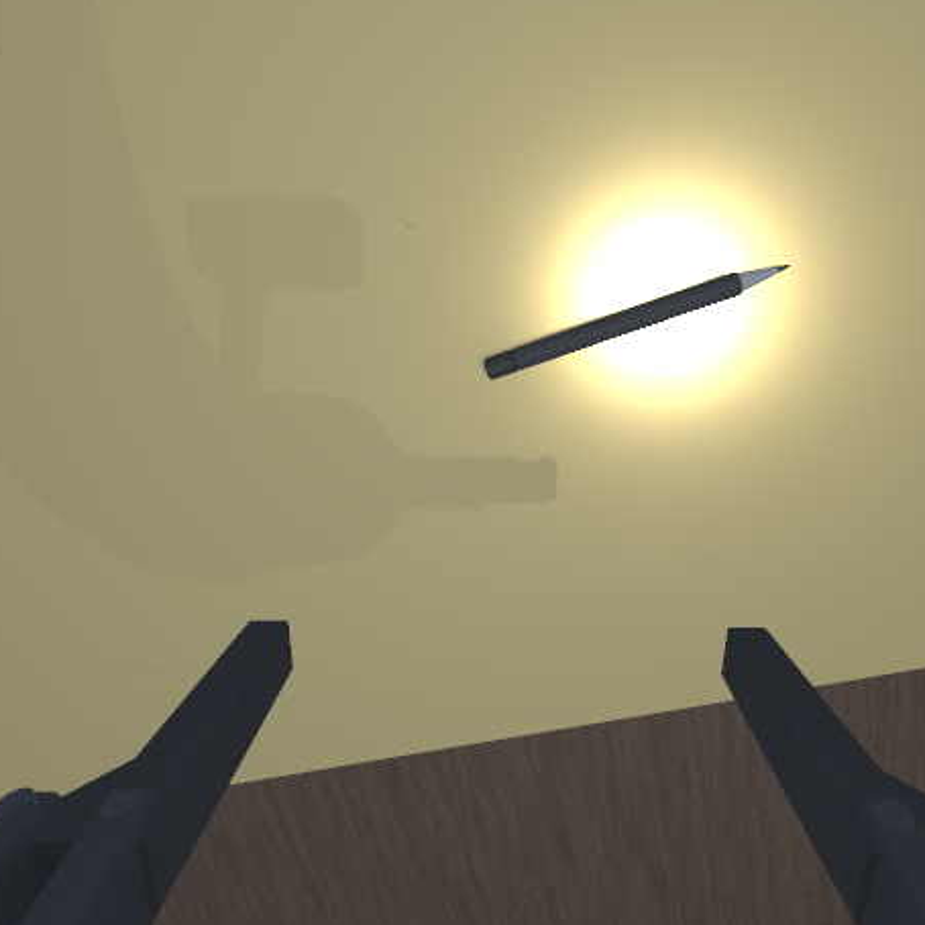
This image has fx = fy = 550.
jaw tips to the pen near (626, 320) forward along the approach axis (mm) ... 115
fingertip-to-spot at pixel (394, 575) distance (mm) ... 144
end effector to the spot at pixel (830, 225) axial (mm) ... 126
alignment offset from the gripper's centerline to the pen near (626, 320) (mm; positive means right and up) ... [47, 65]
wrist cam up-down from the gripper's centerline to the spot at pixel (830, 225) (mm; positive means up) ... 102
